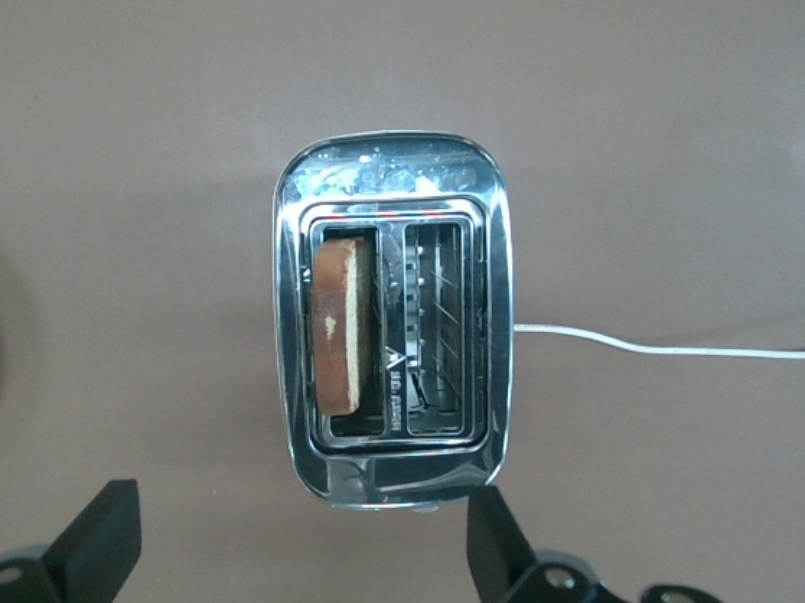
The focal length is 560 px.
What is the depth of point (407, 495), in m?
0.375
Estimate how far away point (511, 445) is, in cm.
56.0
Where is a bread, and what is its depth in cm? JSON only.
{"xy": [341, 270], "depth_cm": 31.3}
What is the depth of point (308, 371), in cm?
36.4
